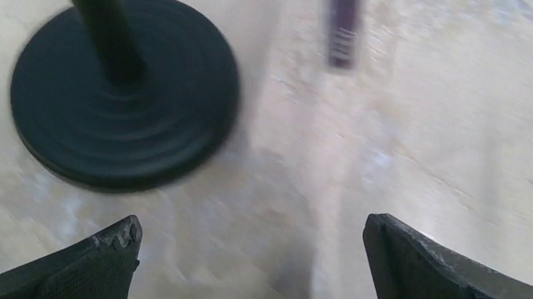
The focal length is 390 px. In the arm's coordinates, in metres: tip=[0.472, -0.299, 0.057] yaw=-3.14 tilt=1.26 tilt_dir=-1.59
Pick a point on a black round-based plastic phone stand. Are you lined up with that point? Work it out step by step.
Black round-based plastic phone stand: at (123, 92)
Spot straight below the gripper: (258, 246)
Offset right in the image ≈ -0.069 m
Offset up in the image ≈ 0.071 m
Image right, in the arm's axes = (cos(yaw), sin(yaw)) = (cos(-3.14), sin(-3.14)) = (-1.000, -0.002)
Image up, in the arm's axes = (-sin(yaw), cos(yaw)) = (0.002, -1.000)
Move = offset right × image right + offset up × image up = -0.069 × (-1.000, -0.002) + 0.071 × (0.002, -1.000) = (0.069, -0.071) m
Target = tip + move = (0.472, -0.299) + (0.069, -0.071) = (0.541, -0.370) m
Distance to move = √(0.069² + (-0.071)²) = 0.099 m
Lined up (within 0.02 m)? 0.099 ≥ 0.02, so no
